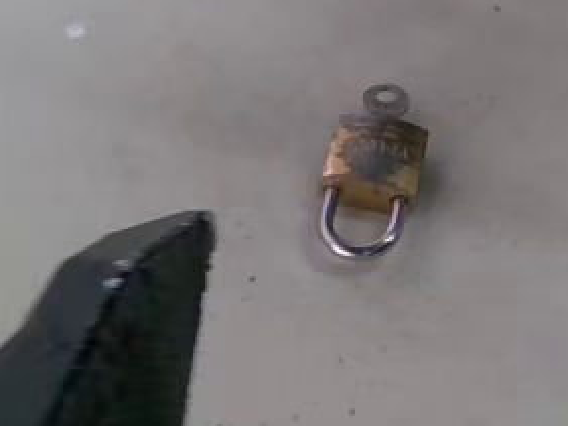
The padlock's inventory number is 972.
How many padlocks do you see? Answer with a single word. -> One
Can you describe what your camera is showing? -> A worn brass padlock with a key in it lies upside down on a plain grey surface, with a dark gripper finger at the lower left.
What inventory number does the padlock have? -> The padlock's inventory number is 972.
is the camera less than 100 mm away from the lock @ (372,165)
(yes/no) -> no
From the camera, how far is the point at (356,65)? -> 225 mm
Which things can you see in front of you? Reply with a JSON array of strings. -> ["padlock", "key", "gripper finger", "grey surface"]
